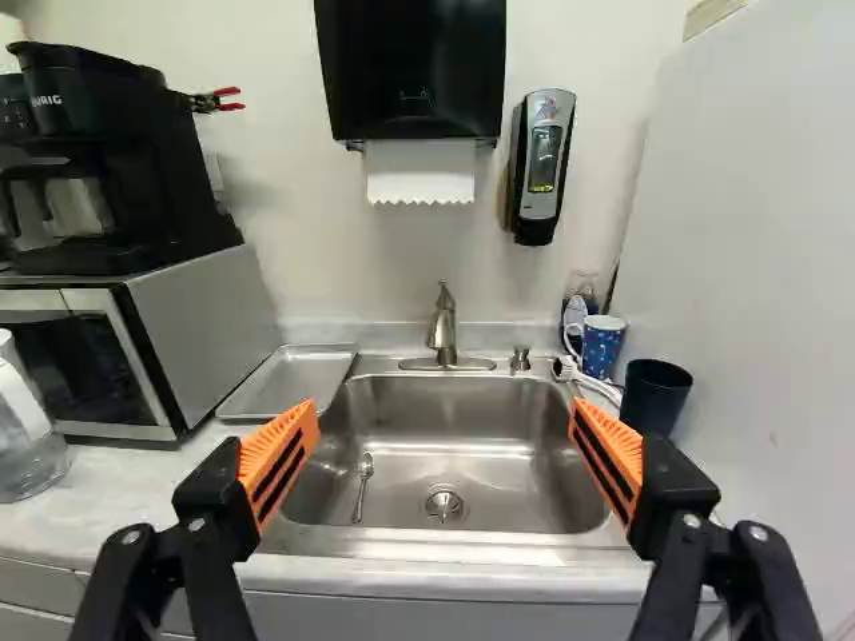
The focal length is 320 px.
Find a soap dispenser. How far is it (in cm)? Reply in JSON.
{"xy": [541, 167], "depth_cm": 66.4}
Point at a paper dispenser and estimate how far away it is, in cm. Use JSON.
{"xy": [410, 66], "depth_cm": 48.9}
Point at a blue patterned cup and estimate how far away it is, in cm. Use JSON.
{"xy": [604, 346], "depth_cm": 73.3}
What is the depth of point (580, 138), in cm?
70.7
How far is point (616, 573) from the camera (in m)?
0.396
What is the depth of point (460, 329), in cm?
90.9
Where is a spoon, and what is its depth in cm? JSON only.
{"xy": [362, 490], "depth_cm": 74.3}
